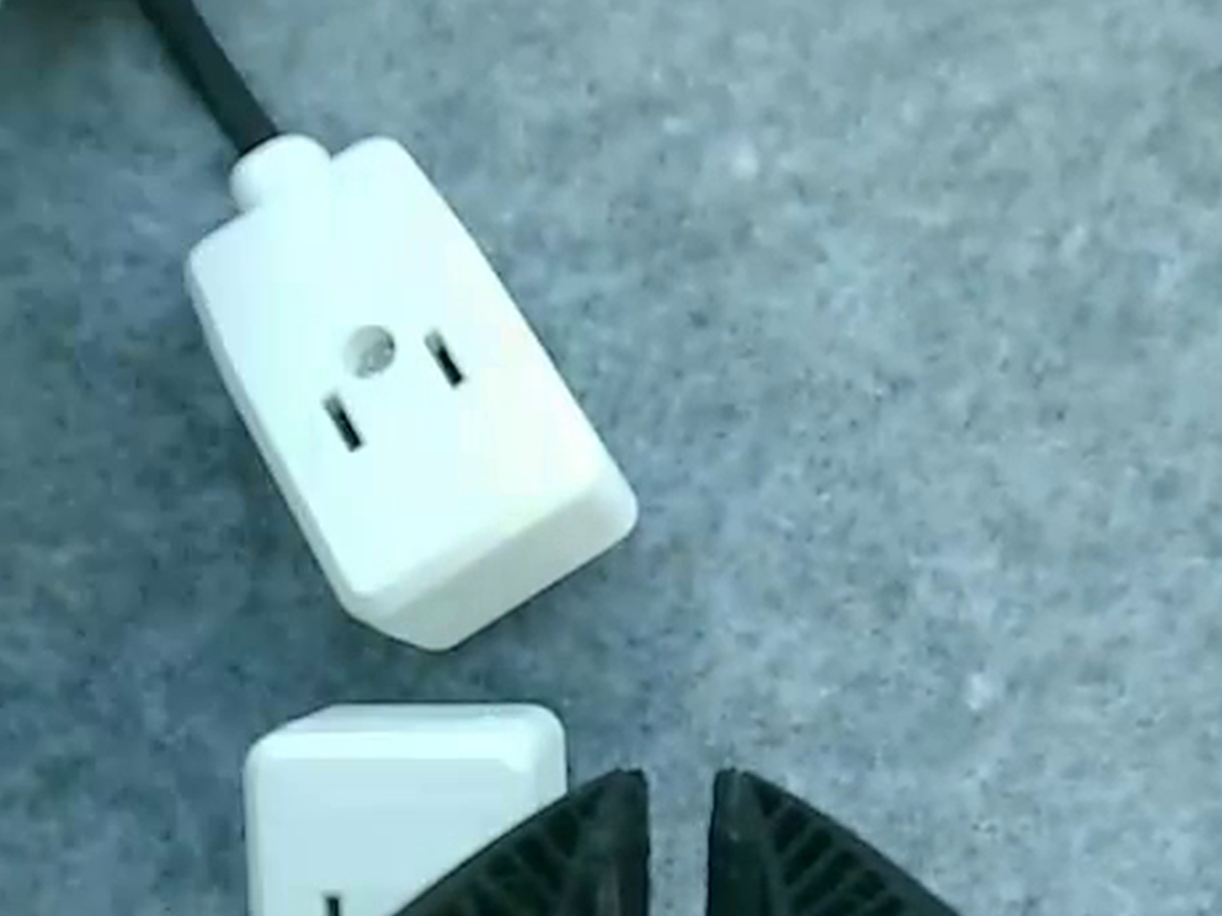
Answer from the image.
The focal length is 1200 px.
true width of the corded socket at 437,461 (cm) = 3.0
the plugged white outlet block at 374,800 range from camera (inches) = 4.9
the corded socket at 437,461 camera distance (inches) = 4.9
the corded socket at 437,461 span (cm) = 5.9
